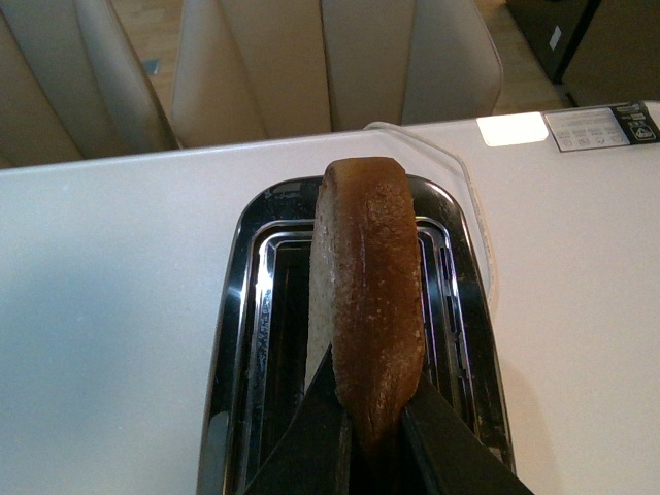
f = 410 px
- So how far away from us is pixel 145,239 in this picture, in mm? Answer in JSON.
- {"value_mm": 500}
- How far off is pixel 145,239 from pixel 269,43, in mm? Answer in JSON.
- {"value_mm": 348}
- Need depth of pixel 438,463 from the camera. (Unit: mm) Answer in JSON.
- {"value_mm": 61}
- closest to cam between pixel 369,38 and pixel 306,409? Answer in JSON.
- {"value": "pixel 306,409"}
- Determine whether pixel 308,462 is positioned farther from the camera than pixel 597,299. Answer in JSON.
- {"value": false}
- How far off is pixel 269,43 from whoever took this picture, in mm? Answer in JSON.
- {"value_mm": 616}
